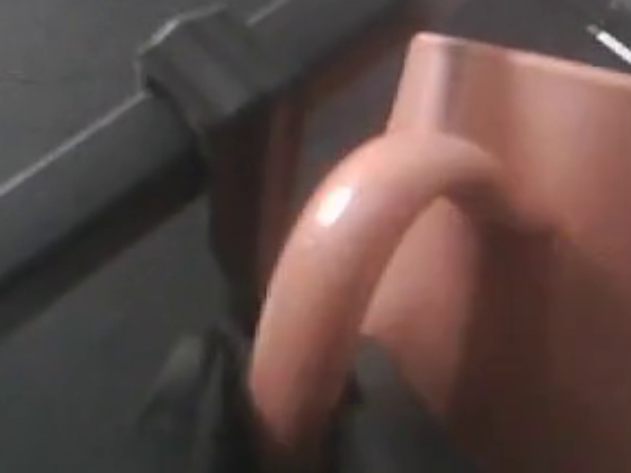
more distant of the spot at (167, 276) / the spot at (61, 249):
The spot at (167, 276).
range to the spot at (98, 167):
12 cm.
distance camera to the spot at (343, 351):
10 cm.
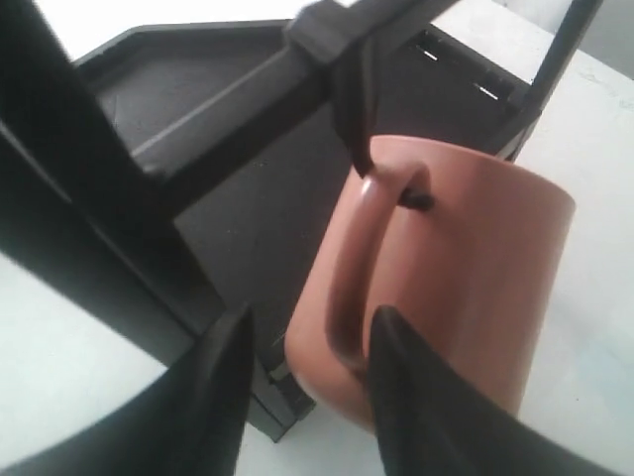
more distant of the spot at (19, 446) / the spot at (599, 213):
The spot at (599, 213).
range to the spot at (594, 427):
35 cm.
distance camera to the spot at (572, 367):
37 cm.
